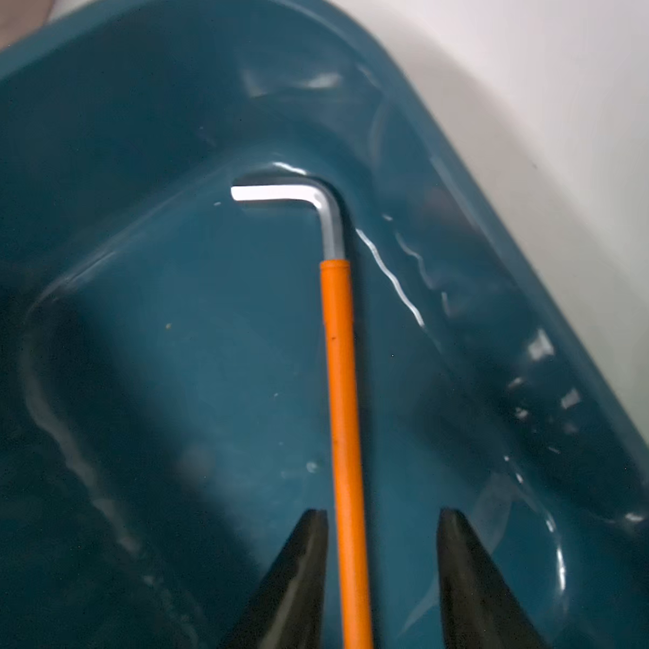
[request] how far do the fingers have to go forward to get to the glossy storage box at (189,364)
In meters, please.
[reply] 0.056 meters
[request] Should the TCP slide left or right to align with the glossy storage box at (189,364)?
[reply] left
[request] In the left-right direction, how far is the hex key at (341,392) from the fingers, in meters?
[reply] left: 0.013 meters
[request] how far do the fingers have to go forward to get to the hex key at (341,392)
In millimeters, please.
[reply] 49 millimeters
